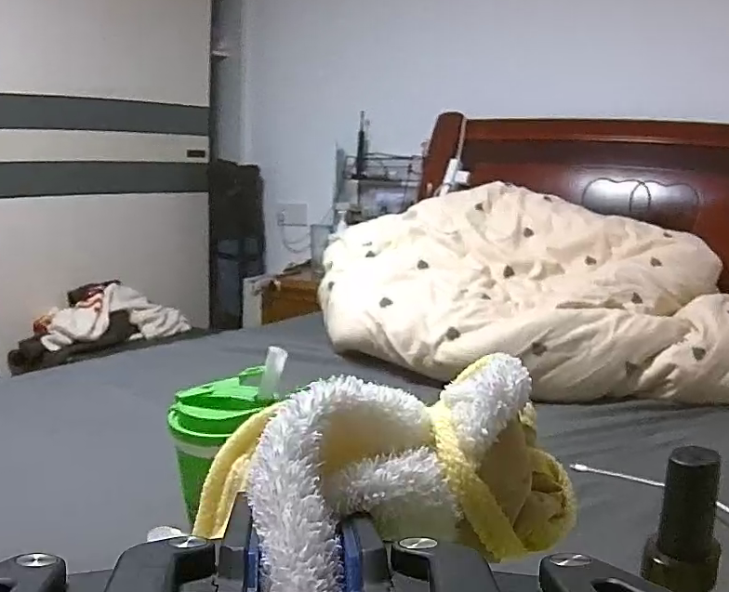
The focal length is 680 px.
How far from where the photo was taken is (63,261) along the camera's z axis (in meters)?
2.333

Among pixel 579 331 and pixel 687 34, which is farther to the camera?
pixel 687 34

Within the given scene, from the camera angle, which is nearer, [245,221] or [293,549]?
[293,549]

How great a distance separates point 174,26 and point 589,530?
2623mm

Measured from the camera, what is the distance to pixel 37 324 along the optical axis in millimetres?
2235

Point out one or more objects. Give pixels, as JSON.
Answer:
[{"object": "dark bottle", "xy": [685, 519]}, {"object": "quilt", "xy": [542, 294]}]

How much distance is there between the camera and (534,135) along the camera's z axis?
2.122m

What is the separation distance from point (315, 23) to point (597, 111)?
1217mm

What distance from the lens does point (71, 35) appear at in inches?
89.09

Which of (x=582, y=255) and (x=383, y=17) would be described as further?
(x=383, y=17)

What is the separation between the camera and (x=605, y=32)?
2.009 m

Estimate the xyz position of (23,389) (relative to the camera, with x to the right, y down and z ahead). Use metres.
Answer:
(-0.541, 0.145, 1.009)

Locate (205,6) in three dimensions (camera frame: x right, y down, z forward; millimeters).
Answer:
(-658, -1253, 2760)

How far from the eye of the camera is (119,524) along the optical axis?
1.921 ft

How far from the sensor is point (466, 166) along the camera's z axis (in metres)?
2.238

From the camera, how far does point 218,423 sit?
1.372ft

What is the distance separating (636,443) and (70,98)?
7.269 feet

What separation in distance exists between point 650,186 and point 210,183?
5.776ft
